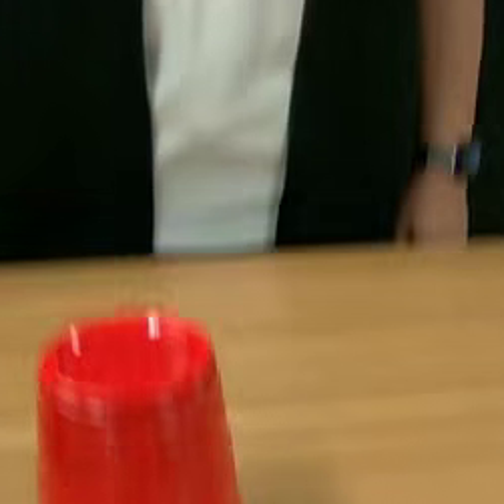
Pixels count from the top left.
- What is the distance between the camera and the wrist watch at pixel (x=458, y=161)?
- 27.2 inches
